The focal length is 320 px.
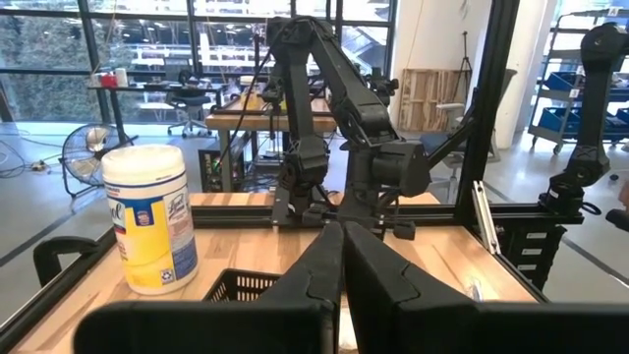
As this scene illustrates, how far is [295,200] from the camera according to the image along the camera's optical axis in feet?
2.233

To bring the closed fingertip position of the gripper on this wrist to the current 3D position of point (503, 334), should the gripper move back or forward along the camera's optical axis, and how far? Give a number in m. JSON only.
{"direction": "back", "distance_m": 0.074}

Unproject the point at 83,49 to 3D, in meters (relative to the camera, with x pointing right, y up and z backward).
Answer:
(-2.999, 1.676, -4.043)

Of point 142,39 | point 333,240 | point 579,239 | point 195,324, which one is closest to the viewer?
point 195,324

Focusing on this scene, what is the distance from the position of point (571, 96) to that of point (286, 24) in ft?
15.761

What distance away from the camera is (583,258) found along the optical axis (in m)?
2.124

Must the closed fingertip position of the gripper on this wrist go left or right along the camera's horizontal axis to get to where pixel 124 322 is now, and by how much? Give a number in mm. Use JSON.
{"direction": "left", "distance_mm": 31}

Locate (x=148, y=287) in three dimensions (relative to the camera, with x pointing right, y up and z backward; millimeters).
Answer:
(-251, -161, -472)

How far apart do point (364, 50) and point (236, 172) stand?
121.69 inches

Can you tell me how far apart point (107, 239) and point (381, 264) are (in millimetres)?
671

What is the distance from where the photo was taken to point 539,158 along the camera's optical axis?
4154 mm

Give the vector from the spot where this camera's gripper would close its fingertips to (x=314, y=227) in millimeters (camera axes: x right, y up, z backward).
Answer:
(-13, -83, -580)

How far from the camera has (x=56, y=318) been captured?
0.436m

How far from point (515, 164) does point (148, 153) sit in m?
4.383

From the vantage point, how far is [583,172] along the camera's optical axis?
2.218 feet

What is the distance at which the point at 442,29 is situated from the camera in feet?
14.941

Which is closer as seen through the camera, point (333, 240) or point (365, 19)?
point (333, 240)

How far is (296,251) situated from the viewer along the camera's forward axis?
60.6 cm

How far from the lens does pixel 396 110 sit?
16.206 feet

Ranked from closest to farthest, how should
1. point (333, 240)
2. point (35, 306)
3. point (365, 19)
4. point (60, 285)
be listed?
1. point (333, 240)
2. point (35, 306)
3. point (60, 285)
4. point (365, 19)

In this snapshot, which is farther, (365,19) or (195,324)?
(365,19)

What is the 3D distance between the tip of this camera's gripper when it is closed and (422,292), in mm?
50

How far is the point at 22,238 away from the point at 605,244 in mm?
4176

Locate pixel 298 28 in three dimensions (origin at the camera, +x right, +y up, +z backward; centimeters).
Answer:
(-3.2, 26.4, -55.0)

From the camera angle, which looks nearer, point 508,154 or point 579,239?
point 579,239

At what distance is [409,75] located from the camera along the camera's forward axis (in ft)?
15.558

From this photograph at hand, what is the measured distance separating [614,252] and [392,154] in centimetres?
267.3
